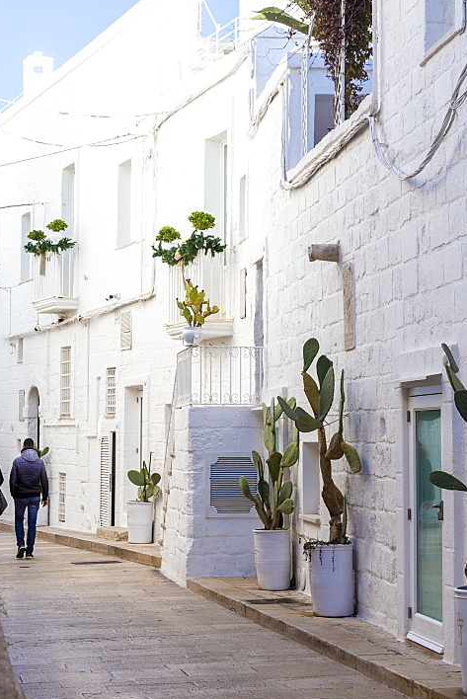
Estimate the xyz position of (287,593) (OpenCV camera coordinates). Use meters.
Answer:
(0.54, 2.44, 12.47)

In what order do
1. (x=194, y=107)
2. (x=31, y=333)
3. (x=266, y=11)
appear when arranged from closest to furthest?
(x=266, y=11) < (x=194, y=107) < (x=31, y=333)

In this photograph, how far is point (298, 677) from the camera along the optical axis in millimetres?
8370

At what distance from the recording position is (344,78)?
39.5 ft

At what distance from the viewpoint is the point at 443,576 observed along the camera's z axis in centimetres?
823

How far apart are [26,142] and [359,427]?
1621 cm

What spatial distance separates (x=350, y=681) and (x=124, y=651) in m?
2.01

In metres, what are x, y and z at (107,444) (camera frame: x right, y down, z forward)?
(-2.05, 1.54, 20.27)

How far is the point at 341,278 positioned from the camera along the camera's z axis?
36.7 ft

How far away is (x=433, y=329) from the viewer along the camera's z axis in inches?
341

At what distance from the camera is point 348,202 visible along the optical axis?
11.0 meters

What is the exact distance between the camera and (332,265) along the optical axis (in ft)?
37.6

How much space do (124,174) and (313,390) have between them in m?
10.4

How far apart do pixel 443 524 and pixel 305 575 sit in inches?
171

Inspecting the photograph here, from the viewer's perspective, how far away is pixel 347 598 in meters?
10.6

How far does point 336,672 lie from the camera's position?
8.53 meters

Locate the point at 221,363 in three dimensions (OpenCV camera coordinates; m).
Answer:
(-0.14, 0.17, 14.77)

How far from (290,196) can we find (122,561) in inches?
251

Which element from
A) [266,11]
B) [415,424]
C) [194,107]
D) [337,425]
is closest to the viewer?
[415,424]

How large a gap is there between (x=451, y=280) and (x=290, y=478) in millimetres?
5477

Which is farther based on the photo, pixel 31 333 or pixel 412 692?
pixel 31 333

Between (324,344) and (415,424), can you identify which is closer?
(415,424)
